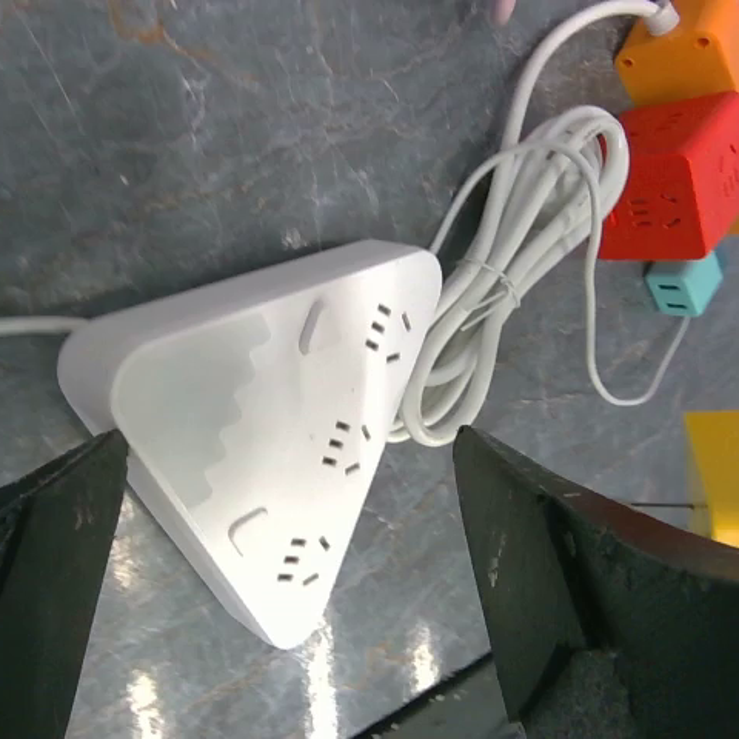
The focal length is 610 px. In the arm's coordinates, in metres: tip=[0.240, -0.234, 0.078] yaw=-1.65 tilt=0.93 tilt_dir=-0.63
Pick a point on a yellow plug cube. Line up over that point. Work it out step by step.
Yellow plug cube: at (733, 442)
Where the gripper would land: (235, 427)
Offset right in the image ≈ 0.116 m
Offset up in the image ≈ -0.006 m
Image right, in the arm's axes = (cos(yaw), sin(yaw)) = (cos(-1.65), sin(-1.65)) = (-0.079, -0.997)
Image up, in the arm's axes = (-sin(yaw), cos(yaw)) = (0.997, -0.079)
Move = offset right × image right + offset up × image up = 0.116 × (-0.079, -0.997) + (-0.006) × (0.997, -0.079) = (-0.015, -0.115) m
New position = tip + move = (0.240, -0.234) + (-0.015, -0.115) = (0.225, -0.349) m
Distance to move = √((-0.015)² + (-0.115)²) = 0.116 m
Lined up already (within 0.02 m)? 0.116 ≥ 0.02, so no
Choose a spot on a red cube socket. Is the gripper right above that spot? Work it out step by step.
Red cube socket: at (692, 170)
Where the gripper would land: (235, 427)
Offset right in the image ≈ 0.226 m
Offset up in the image ≈ 0.091 m
Image right, in the arm's axes = (cos(yaw), sin(yaw)) = (cos(-1.65), sin(-1.65)) = (-0.079, -0.997)
Image up, in the arm's axes = (-sin(yaw), cos(yaw)) = (0.997, -0.079)
Move = offset right × image right + offset up × image up = 0.226 × (-0.079, -0.997) + 0.091 × (0.997, -0.079) = (0.073, -0.233) m
New position = tip + move = (0.240, -0.234) + (0.073, -0.233) = (0.313, -0.467) m
Distance to move = √(0.073² + (-0.233)²) = 0.244 m
Lined up (within 0.02 m)? 0.244 ≥ 0.02, so no
